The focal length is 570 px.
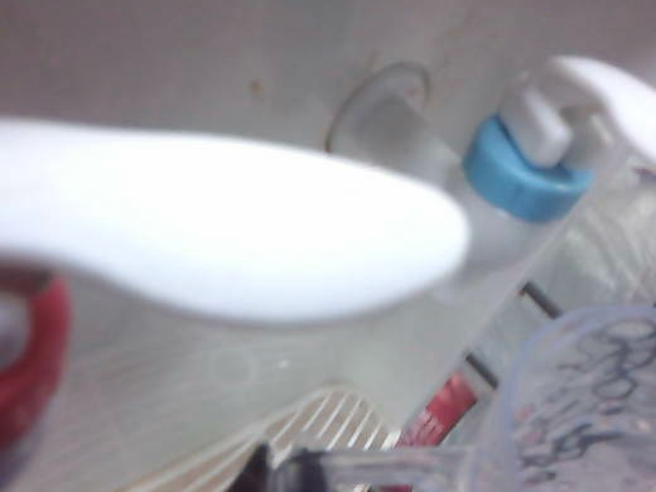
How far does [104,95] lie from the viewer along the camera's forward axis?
99 millimetres

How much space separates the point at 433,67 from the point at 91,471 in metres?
0.170

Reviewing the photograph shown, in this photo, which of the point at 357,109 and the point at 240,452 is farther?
the point at 240,452

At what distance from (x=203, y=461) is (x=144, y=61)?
0.614 ft

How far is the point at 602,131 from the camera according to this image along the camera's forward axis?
10.6cm

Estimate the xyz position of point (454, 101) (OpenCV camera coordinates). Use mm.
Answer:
(37, -43, 168)

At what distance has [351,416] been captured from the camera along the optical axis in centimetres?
28.2

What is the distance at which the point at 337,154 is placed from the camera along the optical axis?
150 millimetres

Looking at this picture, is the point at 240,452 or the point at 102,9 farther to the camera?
the point at 240,452

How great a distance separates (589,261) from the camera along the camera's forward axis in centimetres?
46.0

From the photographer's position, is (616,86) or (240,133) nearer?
(616,86)

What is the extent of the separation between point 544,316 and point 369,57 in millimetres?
386

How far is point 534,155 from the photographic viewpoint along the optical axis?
0.363 ft

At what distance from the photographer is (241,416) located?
0.246m

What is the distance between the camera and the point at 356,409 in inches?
11.24

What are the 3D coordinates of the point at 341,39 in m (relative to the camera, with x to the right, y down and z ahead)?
(0.003, -0.045, 0.123)

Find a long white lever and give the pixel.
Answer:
(191,223)

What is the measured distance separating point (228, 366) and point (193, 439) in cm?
4.6
